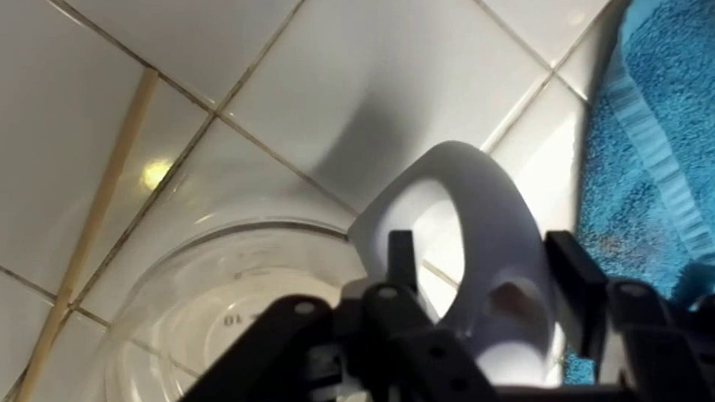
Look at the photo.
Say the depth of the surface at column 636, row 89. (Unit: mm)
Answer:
About 249 mm from the camera.
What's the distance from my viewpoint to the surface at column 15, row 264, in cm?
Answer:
25.1 cm from the camera.
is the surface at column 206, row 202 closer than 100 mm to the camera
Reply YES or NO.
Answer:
NO
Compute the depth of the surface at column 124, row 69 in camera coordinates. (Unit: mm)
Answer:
Looks like 234 mm.
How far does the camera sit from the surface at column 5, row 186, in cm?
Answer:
Approximately 24.1 cm.
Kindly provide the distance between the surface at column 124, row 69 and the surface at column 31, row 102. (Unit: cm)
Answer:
Looks like 4.0 cm.
